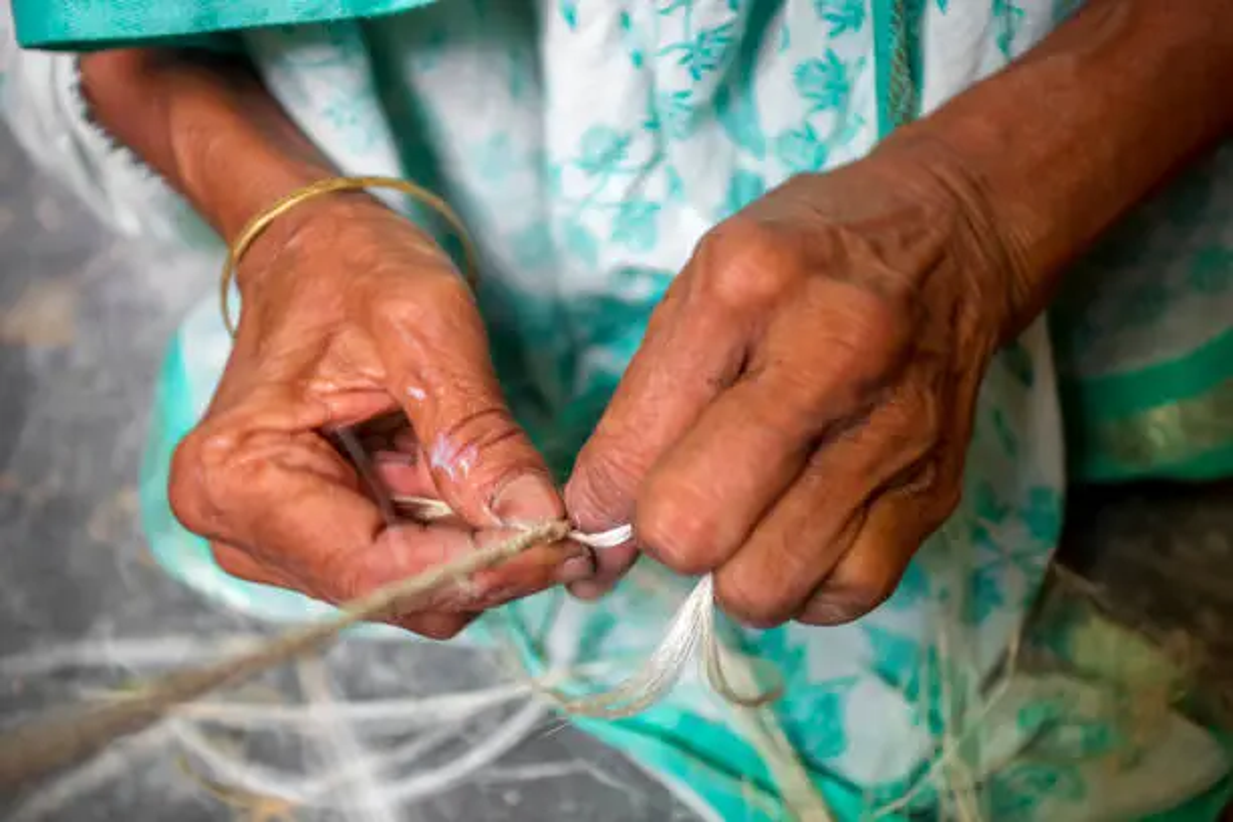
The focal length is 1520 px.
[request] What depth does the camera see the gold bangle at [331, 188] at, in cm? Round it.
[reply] 38 cm from the camera.
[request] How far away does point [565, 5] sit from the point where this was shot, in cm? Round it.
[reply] It's 38 cm away.
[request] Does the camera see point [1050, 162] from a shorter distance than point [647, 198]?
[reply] yes
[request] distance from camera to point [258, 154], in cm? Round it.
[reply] 40 cm or so.
